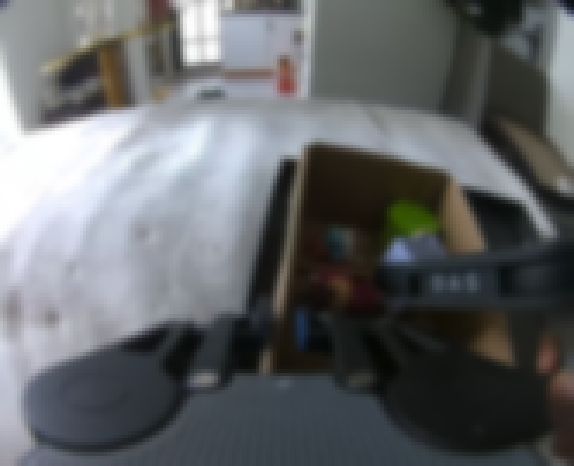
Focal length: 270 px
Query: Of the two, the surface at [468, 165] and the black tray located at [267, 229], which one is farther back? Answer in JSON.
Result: {"value": "surface at [468, 165]"}
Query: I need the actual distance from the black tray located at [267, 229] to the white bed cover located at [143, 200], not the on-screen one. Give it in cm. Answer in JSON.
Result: {"value_cm": 18.1}
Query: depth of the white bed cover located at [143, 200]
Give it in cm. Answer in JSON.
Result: {"value_cm": 31.5}
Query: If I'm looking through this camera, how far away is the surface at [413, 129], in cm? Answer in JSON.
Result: {"value_cm": 51.7}
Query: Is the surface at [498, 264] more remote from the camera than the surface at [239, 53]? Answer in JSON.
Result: {"value": false}
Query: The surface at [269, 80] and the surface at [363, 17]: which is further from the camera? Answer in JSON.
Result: {"value": "surface at [269, 80]"}
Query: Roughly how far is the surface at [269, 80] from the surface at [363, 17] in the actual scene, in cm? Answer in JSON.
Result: {"value_cm": 134.3}
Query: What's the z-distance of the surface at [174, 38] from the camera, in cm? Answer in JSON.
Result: {"value_cm": 219.3}
